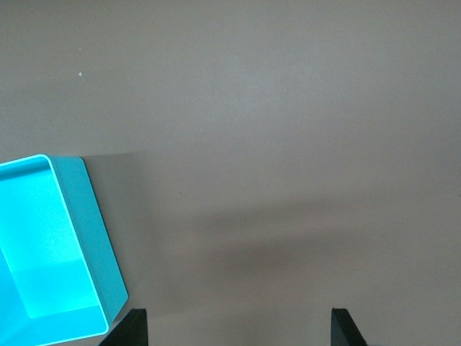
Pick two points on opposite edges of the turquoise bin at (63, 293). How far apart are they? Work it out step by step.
Real span ≈ 32.8 cm
Opposite edges: (63, 157), (63, 341)
Span in pixels = 341 - 157 = 184 px
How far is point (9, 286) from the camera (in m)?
0.615
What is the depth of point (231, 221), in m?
0.601
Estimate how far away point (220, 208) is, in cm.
59.6
